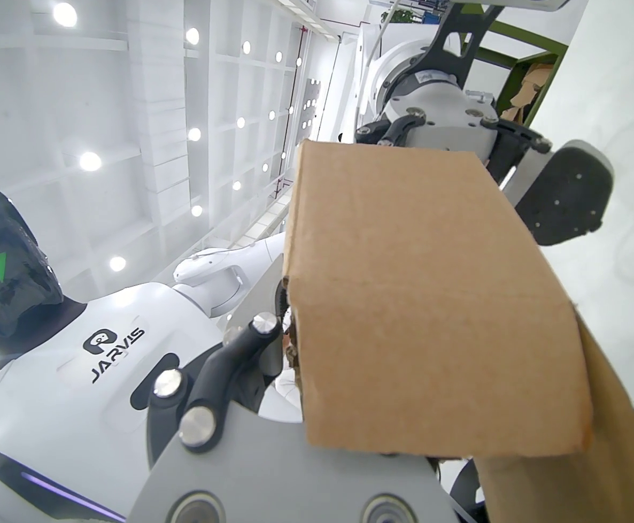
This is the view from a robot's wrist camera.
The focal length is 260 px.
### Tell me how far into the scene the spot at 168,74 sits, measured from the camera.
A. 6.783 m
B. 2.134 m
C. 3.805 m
C

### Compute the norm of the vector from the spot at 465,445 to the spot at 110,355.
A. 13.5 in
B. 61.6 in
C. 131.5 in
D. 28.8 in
A

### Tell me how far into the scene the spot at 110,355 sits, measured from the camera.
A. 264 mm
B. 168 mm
A

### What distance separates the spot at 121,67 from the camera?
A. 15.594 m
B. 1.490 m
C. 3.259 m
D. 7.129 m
C

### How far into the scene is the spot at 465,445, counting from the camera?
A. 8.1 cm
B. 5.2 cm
B

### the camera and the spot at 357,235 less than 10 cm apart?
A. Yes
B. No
A

